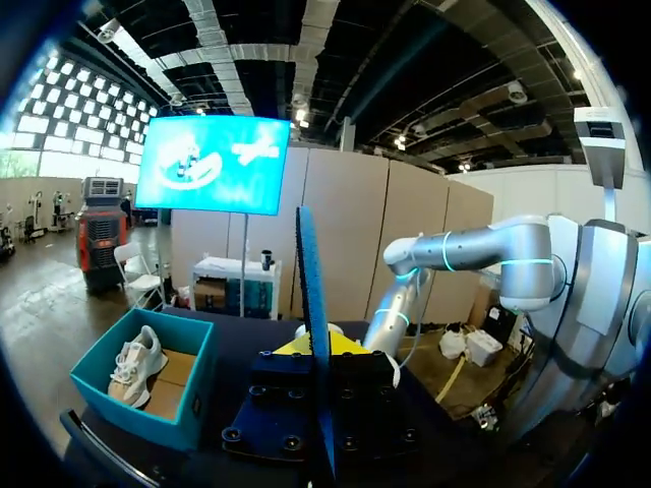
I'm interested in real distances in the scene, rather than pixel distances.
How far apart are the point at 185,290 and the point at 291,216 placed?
1298mm

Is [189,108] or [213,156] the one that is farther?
[189,108]

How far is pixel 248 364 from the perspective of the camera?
583 mm

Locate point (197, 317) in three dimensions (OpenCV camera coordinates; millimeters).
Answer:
(-537, 294, 776)

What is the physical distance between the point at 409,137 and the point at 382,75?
3.092m

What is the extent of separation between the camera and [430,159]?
657.7 cm

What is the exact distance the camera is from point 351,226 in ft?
6.827

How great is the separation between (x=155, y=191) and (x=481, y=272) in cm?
350.1

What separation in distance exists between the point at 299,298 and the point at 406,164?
1.786 metres

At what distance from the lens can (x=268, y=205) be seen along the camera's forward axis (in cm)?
128.9

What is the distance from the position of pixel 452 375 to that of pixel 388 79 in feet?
16.864

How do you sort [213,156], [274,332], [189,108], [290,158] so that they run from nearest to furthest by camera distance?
[274,332], [213,156], [290,158], [189,108]

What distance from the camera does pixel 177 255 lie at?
2085mm

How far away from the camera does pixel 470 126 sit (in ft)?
14.072

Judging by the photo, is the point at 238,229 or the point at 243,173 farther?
the point at 238,229

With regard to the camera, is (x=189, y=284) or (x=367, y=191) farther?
(x=367, y=191)

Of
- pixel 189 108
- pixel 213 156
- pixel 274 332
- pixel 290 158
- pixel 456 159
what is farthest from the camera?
pixel 456 159

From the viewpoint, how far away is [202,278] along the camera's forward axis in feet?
5.525

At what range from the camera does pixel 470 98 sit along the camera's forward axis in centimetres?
310.5

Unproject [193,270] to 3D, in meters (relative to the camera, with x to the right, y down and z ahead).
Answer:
(-1.094, 0.184, 1.577)

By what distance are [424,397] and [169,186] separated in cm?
163.9

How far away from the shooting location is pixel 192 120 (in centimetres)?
100.2

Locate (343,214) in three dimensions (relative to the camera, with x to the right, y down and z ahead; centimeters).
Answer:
(19.3, -34.0, 206.0)
